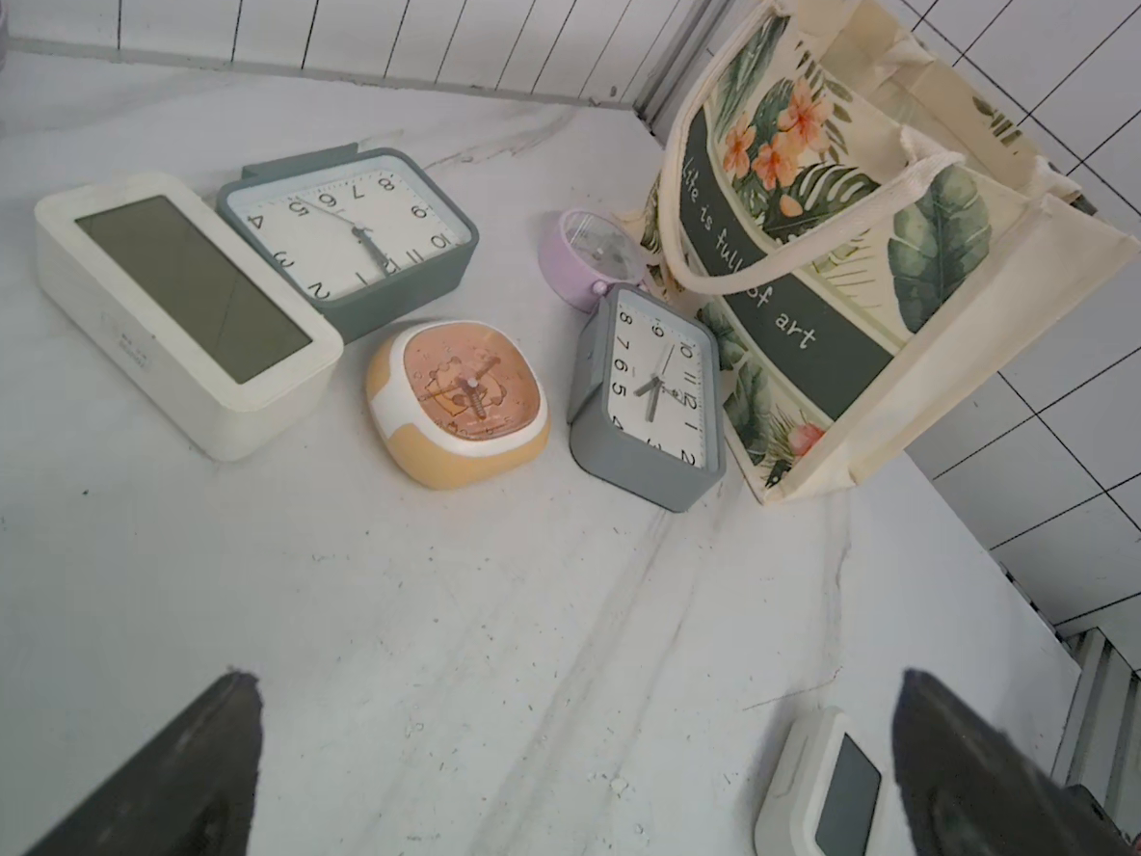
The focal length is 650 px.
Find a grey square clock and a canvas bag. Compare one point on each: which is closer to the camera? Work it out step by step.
Grey square clock: at (647, 368), depth ≈ 46.1 cm
Canvas bag: at (871, 236), depth ≈ 40.2 cm
Comparison: 40.2 < 46.1
Closer to the camera: canvas bag
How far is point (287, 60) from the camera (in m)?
0.552
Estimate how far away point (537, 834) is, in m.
0.284
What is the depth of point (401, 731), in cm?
28.1
